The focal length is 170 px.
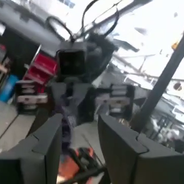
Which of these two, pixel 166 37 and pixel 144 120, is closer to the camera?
pixel 144 120

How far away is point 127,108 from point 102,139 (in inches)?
6.60

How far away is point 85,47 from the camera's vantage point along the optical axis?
253 mm

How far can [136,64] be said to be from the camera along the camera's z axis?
4.307 m

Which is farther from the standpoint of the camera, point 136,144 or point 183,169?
point 136,144

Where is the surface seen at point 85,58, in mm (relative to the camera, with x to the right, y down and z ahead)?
(-11, -50, 252)

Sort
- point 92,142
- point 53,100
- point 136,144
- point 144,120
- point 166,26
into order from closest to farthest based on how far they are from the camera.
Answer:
point 136,144 → point 53,100 → point 144,120 → point 166,26 → point 92,142

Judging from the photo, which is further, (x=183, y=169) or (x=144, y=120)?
(x=144, y=120)

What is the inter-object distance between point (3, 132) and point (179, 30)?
11.904 ft

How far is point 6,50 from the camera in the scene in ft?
13.273

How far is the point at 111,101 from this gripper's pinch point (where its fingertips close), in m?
0.148

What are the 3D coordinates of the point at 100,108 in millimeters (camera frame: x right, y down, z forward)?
(12, 24, 253)

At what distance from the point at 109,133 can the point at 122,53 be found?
4337mm

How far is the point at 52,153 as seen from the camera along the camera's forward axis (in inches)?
2.83

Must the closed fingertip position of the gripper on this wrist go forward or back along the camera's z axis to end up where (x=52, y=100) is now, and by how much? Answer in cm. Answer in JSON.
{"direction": "forward", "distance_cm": 12.5}

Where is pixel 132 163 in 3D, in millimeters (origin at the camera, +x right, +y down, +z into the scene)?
(15, 27, 66)

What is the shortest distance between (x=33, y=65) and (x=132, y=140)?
176.14 inches

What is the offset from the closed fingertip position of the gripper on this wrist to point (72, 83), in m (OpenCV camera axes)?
(-0.023, -0.033, 0.139)

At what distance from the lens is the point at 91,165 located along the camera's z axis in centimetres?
204.7

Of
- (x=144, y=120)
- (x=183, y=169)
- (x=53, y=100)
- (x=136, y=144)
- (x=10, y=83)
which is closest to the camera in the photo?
(x=183, y=169)

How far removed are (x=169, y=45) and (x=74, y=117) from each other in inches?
159.38

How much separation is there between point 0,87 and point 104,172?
409.0 centimetres

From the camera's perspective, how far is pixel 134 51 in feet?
13.905

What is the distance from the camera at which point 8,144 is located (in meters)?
2.404

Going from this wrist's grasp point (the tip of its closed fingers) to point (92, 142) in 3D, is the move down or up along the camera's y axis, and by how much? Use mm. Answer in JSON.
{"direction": "down", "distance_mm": 1389}

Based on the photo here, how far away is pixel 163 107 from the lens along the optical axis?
14.547 feet

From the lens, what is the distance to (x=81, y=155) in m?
2.153
